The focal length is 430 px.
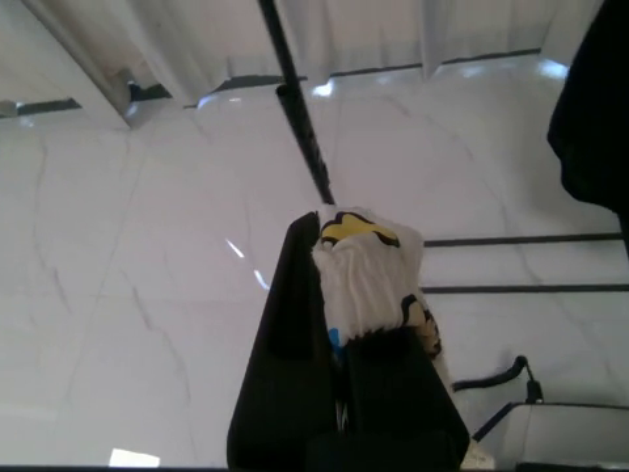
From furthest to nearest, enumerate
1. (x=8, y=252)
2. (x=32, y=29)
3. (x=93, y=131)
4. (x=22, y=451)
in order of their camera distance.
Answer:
(x=93, y=131)
(x=8, y=252)
(x=32, y=29)
(x=22, y=451)

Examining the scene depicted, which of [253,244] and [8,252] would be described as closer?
[253,244]

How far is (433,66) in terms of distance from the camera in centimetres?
154.2

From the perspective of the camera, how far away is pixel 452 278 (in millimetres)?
1229

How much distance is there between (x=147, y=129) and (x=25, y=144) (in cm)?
65.5

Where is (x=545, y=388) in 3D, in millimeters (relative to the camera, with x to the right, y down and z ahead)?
(556, 369, 1058)

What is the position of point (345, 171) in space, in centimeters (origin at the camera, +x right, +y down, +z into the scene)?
(10.5, -22.2, 148.0)

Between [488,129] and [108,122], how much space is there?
5.045ft

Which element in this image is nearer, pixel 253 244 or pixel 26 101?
pixel 253 244

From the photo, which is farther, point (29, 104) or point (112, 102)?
point (29, 104)

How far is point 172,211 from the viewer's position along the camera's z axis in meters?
1.568

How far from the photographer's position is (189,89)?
1.713 meters

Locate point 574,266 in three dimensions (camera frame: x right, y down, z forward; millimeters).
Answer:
(688, 82, 1172)

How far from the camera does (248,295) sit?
4.419 feet

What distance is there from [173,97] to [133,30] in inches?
13.44

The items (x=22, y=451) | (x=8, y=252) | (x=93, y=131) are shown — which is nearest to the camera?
(x=22, y=451)

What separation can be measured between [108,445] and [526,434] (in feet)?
3.677

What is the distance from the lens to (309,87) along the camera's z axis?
1.649 metres

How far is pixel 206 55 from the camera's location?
1662 millimetres

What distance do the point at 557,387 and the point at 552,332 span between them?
0.134 meters

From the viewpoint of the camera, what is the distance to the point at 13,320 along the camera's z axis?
4.935 feet

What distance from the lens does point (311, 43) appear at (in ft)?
5.011

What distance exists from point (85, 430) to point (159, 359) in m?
0.306
